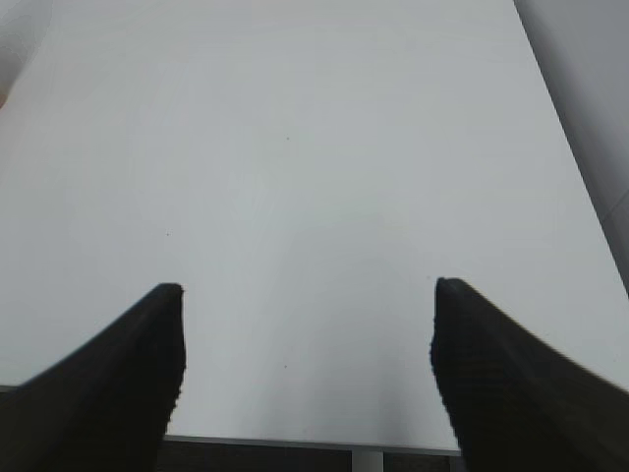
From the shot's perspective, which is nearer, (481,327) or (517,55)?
(481,327)

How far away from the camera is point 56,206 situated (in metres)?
0.396

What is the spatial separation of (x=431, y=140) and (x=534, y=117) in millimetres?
119

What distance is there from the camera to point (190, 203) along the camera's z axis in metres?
0.407

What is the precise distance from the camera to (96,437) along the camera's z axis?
7.4 cm

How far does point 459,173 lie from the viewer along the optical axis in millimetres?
446

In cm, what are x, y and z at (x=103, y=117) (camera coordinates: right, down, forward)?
(-20.2, -9.5, 46.0)

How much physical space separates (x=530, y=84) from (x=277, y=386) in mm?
424

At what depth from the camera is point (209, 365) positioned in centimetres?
32.7

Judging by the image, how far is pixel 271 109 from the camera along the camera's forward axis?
482 millimetres

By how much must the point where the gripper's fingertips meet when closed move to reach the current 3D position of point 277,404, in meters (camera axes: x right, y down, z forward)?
(-0.024, 0.096, 0.194)

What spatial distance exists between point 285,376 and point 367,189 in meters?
0.179

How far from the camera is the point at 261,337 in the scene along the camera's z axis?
0.341 meters

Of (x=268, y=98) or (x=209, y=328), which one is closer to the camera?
(x=209, y=328)

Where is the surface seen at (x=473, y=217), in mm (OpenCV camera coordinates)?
(135, 0, 416)

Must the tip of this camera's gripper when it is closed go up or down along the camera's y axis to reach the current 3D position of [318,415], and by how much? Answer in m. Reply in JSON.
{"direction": "down", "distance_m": 0.102}

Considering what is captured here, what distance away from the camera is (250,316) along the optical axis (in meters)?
0.349

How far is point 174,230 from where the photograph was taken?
389 millimetres

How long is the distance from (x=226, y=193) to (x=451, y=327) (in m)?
0.330

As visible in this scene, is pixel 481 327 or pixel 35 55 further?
pixel 35 55

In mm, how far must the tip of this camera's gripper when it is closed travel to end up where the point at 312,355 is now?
225

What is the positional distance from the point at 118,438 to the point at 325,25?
56.4 centimetres

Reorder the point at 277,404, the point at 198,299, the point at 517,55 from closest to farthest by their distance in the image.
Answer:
the point at 277,404, the point at 198,299, the point at 517,55

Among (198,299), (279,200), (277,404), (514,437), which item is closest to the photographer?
(514,437)

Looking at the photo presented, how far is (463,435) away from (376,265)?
0.278 meters

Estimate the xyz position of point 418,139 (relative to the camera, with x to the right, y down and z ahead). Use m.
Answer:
(0.099, -0.077, 0.470)

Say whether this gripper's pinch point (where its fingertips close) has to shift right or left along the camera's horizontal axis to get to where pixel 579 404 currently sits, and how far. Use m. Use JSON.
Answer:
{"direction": "right", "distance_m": 0.039}
